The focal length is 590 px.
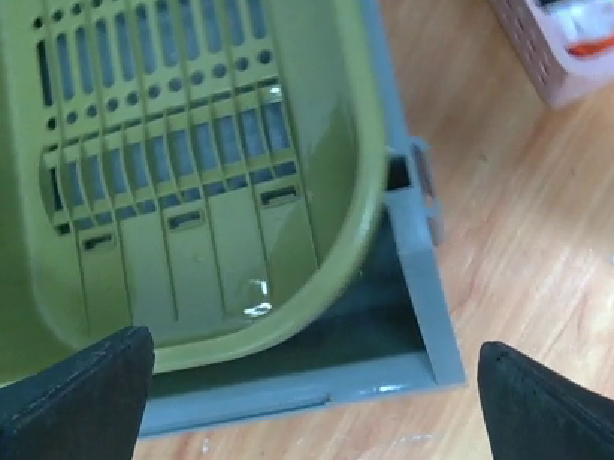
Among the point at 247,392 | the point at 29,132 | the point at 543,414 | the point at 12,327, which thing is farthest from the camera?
the point at 29,132

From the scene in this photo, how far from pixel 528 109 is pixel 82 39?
0.992 feet

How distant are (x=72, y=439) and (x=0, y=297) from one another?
0.29 meters

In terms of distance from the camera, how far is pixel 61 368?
0.364 feet

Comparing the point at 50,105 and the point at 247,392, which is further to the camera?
the point at 50,105

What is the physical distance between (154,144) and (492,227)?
0.730 feet

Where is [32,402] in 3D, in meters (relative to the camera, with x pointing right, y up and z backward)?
(-0.044, -0.028, -0.092)

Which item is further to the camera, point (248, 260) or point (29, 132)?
point (29, 132)

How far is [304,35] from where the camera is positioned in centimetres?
37.5

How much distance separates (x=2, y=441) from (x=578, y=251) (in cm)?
33.6

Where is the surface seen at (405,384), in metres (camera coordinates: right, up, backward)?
(0.047, -0.074, -0.275)

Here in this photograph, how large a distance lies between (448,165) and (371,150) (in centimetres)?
18.3

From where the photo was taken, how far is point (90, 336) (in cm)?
37.7

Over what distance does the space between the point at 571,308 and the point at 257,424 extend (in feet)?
0.69

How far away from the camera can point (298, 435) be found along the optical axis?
371 millimetres

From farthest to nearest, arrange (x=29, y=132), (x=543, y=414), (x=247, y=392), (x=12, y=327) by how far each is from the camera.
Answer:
1. (x=29, y=132)
2. (x=12, y=327)
3. (x=247, y=392)
4. (x=543, y=414)

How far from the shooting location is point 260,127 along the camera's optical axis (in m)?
0.37

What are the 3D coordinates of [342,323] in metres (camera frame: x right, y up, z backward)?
(0.020, -0.053, -0.328)

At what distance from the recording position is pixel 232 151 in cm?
37.3

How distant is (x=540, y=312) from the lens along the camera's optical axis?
346mm

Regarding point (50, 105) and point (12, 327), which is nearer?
point (12, 327)

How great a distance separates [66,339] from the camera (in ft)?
1.24

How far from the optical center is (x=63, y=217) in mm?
395
